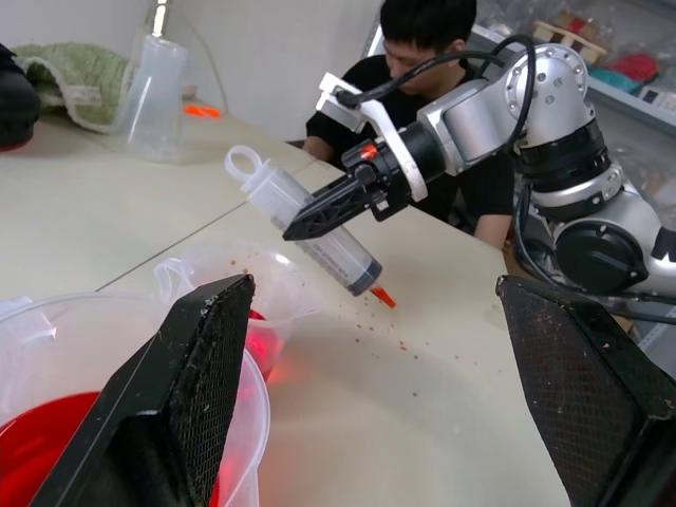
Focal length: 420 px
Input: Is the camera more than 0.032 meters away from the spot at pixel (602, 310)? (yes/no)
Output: yes
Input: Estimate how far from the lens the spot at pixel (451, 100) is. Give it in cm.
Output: Estimated at 29.4 centimeters.
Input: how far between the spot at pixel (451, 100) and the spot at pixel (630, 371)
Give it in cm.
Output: Close to 26.8 centimeters.
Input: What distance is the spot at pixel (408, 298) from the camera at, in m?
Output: It's about 0.472 meters away.
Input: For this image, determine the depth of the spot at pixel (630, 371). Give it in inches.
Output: Roughly 2.4 inches from the viewpoint.
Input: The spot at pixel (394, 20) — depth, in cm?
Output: Depth: 81.7 centimeters.
